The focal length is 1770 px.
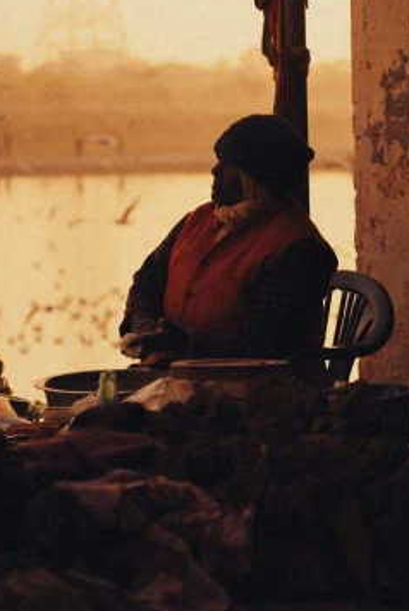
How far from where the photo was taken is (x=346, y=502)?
10.4 ft

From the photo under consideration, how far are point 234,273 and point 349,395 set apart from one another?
4.91ft

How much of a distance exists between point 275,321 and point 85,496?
1772 mm

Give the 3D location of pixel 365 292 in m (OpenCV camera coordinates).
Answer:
(0.49, -0.04, 5.44)

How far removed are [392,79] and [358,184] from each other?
0.42 metres

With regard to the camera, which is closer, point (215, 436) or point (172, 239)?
point (215, 436)

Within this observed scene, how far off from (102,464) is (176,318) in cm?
179

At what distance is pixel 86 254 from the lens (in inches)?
1874

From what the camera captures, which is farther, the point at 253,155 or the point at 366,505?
the point at 253,155

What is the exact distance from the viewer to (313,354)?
4.69 metres

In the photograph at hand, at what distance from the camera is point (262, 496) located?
317 cm

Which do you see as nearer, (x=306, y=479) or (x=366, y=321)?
(x=306, y=479)

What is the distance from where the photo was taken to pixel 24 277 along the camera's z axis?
4725 cm

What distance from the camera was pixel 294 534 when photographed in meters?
3.21

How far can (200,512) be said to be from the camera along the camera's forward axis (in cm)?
313

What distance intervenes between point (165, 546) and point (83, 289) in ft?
131

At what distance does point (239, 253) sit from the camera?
4.93 m

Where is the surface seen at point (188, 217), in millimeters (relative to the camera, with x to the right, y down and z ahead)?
(-47, -257, 5139)

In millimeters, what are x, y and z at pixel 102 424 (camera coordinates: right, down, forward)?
(-202, 236, 3494)

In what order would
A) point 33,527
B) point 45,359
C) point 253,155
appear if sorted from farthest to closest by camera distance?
point 45,359
point 253,155
point 33,527

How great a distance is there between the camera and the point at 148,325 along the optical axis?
4.98 meters

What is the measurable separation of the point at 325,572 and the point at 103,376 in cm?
135

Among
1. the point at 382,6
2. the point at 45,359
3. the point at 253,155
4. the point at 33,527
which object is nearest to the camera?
the point at 33,527
